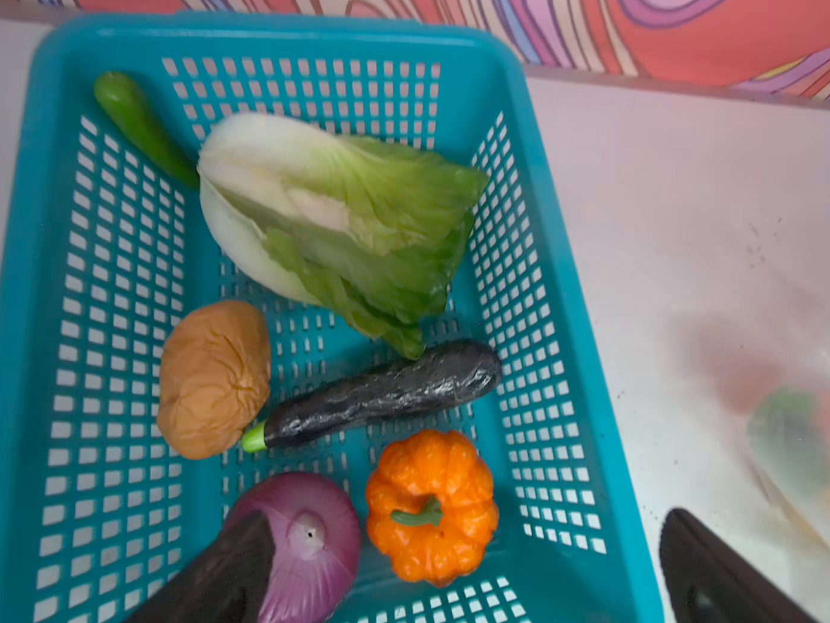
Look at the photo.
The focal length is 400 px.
Question: Along the approach direction, how far must the gripper still advance to reach the dark eggplant at (404, 389)? Tell me briefly.
Answer: 0.143 meters from the fingertips.

Question: Along the approach direction, how far must the gripper still advance to reach the green vegetable at (340, 217)? Tell me briefly.
Answer: 0.154 meters from the fingertips.

Question: Along the approach direction, how far must the gripper still advance to reach the tan potato at (217, 351)? Tell me briefly.
Answer: 0.124 meters from the fingertips.

Question: Along the approach direction, how far must the gripper still advance to reach the orange pumpkin at (432, 524)? Tell me briefly.
Answer: 0.084 meters from the fingertips.

Question: Is the tan potato at (217, 351) left or right of the gripper, and by how much? Tell me briefly.
Answer: 0.133 meters to the left or so.

Question: Looking at the image, how far left or right of the fingertips is the orange pumpkin at (432, 524)? Tell me briefly.
Answer: About 0.016 meters to the left.

Question: Wrist camera view: which way, up or down, to aim the gripper at the green vegetable at (340, 217)? Tell me briefly.
Answer: Move the hand up.

